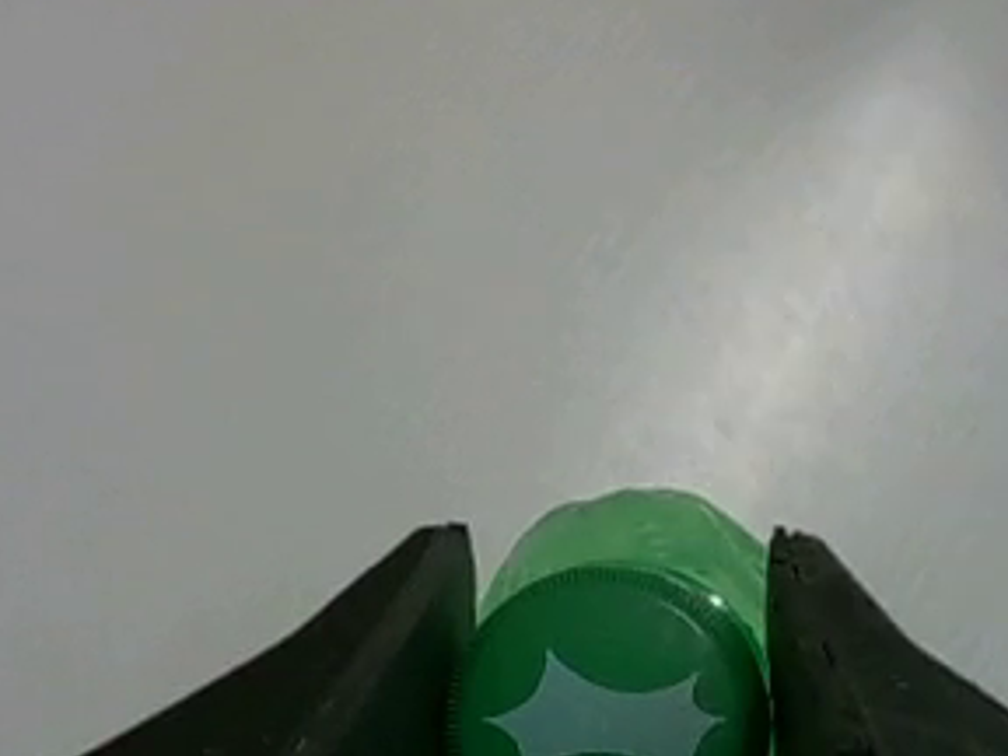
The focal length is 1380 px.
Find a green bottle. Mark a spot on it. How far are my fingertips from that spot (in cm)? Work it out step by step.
Where the fingertips would meet: pixel (609, 571), depth ≈ 14.9 cm
Green bottle: pixel (607, 712), depth ≈ 12.0 cm
Ahead = object depth − fingertip depth = 12.0 − 14.9 = -2.9 cm
Right of the fingertips ≈ 0.1 cm
Down from the fingertips ≈ 0.9 cm
Total distance = √(ahead² + right² + down²) = √((-2.9)² + 0.1² + 0.9²) = 3.0 cm
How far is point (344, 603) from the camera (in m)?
0.121
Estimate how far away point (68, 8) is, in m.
0.345
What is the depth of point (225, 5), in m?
0.347
